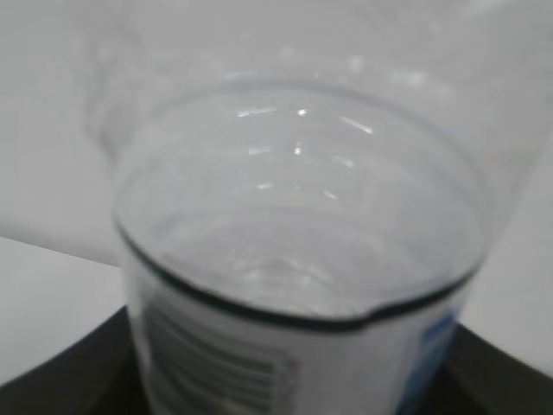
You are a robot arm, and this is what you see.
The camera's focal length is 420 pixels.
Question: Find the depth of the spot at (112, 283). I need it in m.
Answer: I'd estimate 0.434 m.

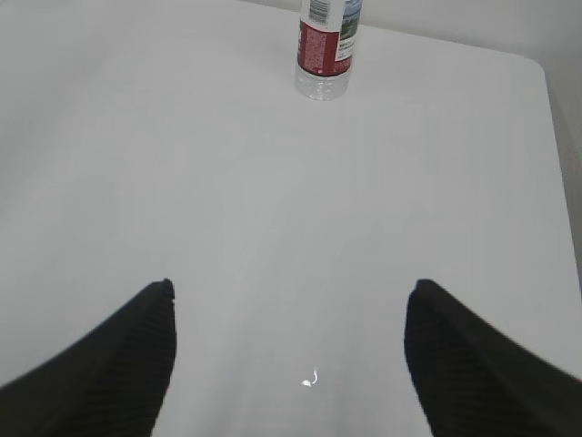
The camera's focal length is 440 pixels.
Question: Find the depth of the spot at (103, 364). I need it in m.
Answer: I'd estimate 0.082 m.

